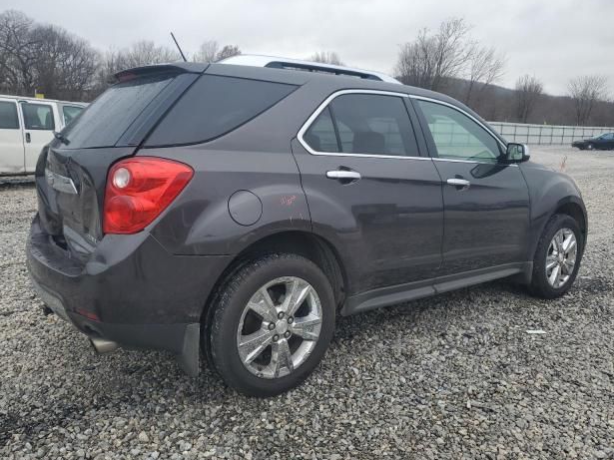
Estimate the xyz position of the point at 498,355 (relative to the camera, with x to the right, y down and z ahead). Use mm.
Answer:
(1248, 819, 3098)

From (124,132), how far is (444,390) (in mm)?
2187

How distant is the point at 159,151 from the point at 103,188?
299 millimetres

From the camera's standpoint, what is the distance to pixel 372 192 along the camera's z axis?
8.98ft

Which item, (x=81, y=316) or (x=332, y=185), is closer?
(x=81, y=316)

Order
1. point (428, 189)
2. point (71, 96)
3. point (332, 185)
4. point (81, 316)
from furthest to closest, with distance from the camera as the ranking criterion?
point (71, 96), point (428, 189), point (332, 185), point (81, 316)

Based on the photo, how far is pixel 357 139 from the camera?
111 inches

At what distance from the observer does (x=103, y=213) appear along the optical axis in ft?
6.91

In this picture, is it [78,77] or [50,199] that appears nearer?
[50,199]

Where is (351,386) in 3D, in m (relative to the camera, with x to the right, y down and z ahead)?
(0.25, 0.89, 2.69)

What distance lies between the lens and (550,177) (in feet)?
13.2

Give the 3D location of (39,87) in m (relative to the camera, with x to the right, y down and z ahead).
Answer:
(-29.56, -15.77, 52.04)

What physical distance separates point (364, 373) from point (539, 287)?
79.8 inches

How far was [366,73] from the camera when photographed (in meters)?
3.37

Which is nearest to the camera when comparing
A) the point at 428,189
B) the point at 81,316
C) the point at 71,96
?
the point at 81,316

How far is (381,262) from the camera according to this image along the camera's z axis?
2860mm

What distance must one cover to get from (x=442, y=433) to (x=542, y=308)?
6.91ft

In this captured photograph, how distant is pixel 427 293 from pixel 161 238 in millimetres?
1849

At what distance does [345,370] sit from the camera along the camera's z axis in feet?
9.35

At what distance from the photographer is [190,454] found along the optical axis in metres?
2.11

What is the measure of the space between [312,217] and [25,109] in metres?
9.74

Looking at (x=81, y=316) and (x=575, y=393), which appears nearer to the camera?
(x=81, y=316)

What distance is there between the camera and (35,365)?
2782 mm
